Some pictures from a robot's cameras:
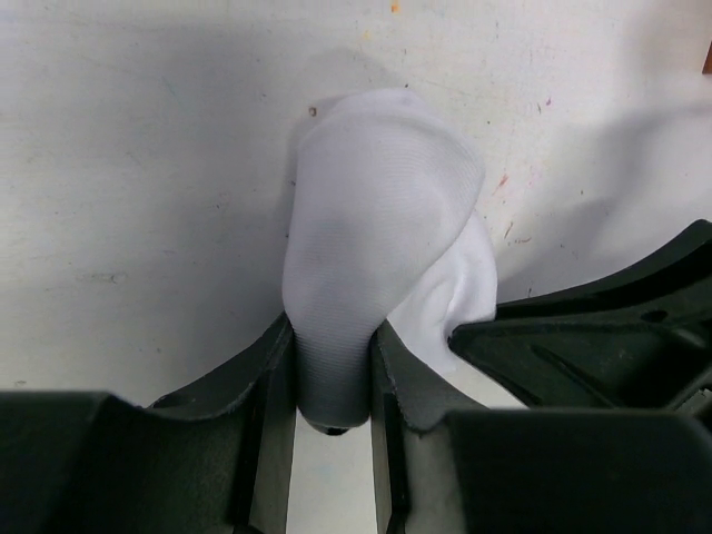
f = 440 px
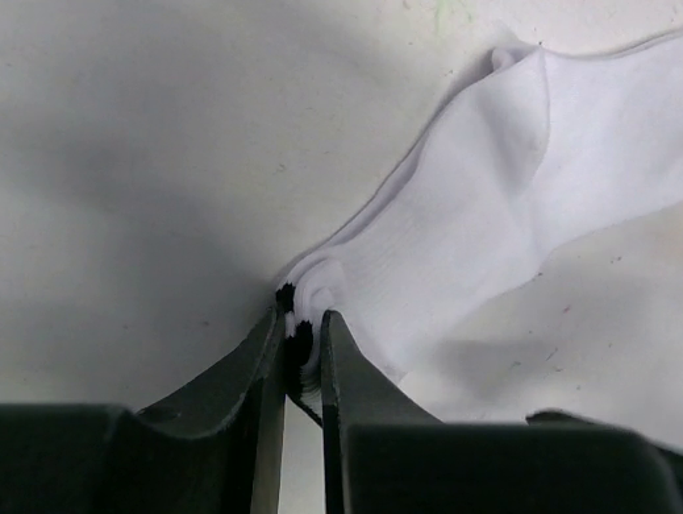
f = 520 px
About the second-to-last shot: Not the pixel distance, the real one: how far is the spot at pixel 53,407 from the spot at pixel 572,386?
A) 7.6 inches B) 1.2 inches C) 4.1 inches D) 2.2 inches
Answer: A
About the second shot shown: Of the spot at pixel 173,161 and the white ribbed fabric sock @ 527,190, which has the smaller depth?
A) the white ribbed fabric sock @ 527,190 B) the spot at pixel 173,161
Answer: B
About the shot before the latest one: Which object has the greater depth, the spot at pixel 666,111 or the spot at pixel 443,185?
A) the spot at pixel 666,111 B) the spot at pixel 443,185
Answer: A
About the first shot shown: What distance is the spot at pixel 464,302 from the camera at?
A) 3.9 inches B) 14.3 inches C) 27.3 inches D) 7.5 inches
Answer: D
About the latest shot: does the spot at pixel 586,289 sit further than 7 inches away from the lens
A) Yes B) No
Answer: A
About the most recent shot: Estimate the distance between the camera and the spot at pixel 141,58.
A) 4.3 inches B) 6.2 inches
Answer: A
